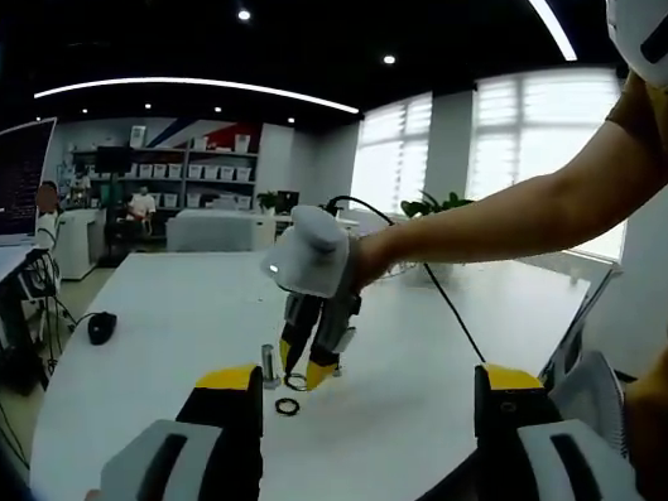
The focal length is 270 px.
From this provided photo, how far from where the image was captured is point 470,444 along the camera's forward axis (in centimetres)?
24.5

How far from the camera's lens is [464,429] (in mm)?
275

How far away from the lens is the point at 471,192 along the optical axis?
8.359 feet

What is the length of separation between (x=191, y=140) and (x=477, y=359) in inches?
205.95

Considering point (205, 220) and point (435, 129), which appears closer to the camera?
point (205, 220)

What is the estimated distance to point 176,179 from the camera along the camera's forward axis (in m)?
4.118

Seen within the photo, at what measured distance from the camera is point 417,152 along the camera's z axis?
3.332 m

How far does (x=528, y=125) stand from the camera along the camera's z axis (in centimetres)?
188.4

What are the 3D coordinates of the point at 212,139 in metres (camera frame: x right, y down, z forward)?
(-2.420, -2.157, 4.548)

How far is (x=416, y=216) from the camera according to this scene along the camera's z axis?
1.065 m

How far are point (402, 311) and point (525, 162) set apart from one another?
2.287 meters

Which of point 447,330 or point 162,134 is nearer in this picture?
point 447,330

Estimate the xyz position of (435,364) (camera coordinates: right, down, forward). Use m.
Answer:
(0.189, 0.218, 0.451)

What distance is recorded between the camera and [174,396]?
288mm

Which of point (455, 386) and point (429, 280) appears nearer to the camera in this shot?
point (455, 386)

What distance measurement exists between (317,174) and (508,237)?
223.90 inches

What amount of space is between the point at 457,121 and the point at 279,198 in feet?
7.926

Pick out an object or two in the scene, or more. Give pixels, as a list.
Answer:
- dark ring (286,406)
